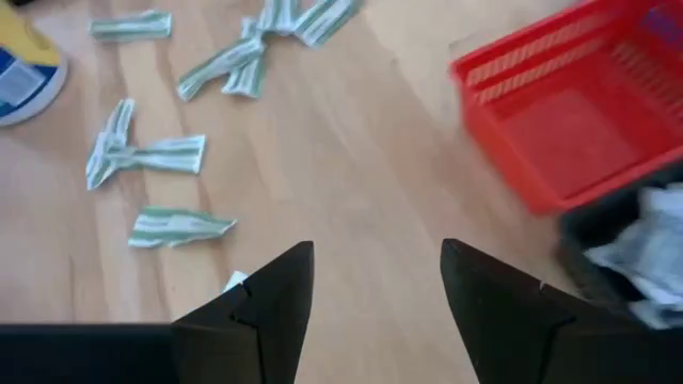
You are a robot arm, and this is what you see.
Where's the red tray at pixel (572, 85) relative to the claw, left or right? Going by the photo, right.
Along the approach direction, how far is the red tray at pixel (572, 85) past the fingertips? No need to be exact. That'd be 177 millimetres.
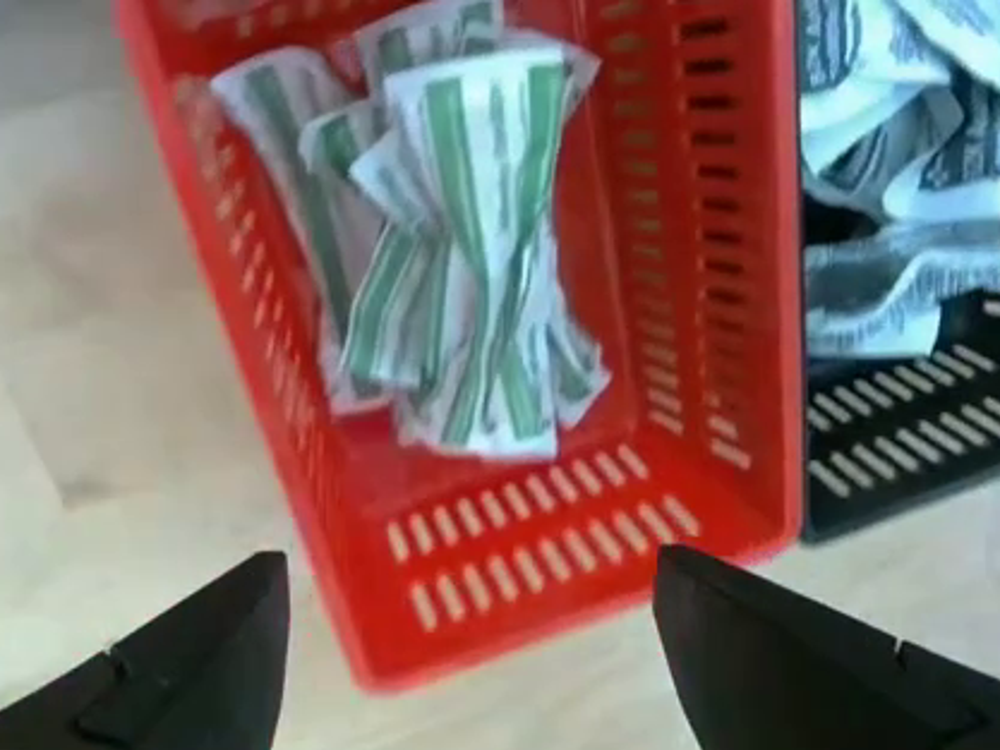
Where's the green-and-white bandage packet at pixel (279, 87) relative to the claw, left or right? Going by the photo, left.
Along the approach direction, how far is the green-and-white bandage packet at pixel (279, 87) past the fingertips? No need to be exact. That'd be 86 millimetres.
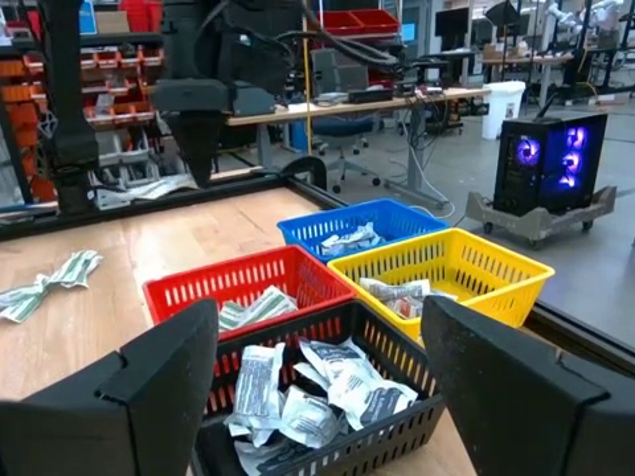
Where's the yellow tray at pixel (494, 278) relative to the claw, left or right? Going by the photo, right.
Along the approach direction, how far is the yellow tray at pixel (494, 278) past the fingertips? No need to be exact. That'd be 257 millimetres.
